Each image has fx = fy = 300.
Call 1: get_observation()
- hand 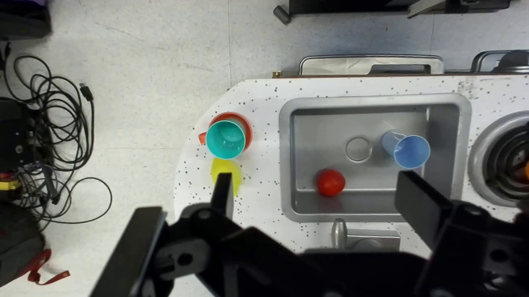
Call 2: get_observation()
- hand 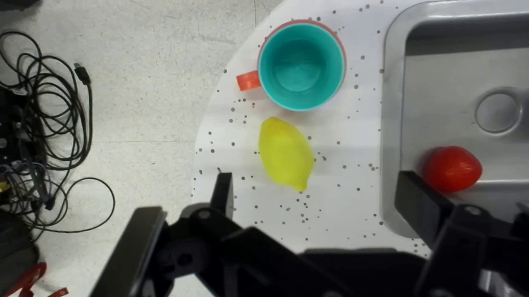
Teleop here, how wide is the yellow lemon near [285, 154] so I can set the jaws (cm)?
4.5 centimetres.
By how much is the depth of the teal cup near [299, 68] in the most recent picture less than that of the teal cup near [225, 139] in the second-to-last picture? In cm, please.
18.7 centimetres.
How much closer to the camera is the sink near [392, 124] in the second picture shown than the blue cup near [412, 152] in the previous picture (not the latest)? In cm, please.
16.9 centimetres.
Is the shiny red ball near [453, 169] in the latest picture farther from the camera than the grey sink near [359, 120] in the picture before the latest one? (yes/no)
No.
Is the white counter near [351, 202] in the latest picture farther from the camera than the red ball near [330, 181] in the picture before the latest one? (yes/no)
No.
